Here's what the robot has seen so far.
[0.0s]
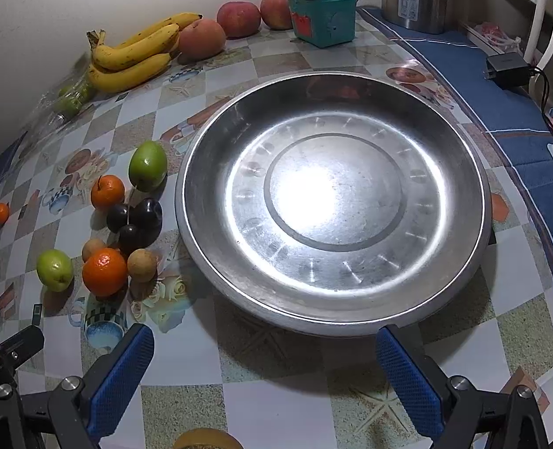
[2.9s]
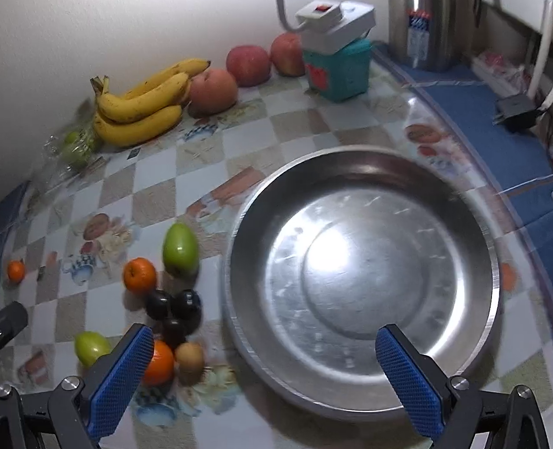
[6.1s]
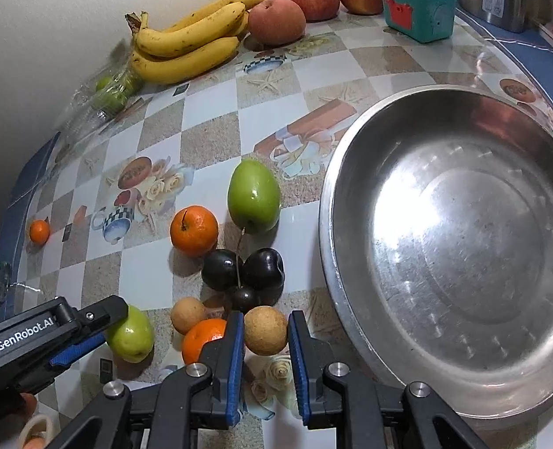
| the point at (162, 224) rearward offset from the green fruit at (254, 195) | 0.059 metres |
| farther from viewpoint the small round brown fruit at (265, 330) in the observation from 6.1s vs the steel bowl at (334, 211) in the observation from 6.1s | the steel bowl |
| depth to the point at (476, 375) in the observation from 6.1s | 0.111 metres |
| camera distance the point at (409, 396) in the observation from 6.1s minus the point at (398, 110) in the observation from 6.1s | -0.111 metres |
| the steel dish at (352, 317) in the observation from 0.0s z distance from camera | 0.136 metres |
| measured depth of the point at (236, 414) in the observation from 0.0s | 0.137 metres |
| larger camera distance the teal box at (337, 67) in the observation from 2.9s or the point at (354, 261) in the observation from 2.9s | the teal box at (337, 67) in the observation from 2.9s |
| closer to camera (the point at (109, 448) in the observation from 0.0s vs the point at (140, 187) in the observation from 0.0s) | the point at (109, 448) in the observation from 0.0s |
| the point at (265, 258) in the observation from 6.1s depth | 0.163 metres |
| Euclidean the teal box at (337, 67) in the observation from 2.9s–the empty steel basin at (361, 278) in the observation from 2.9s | 0.258 metres |
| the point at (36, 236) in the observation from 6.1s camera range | 0.278 metres |
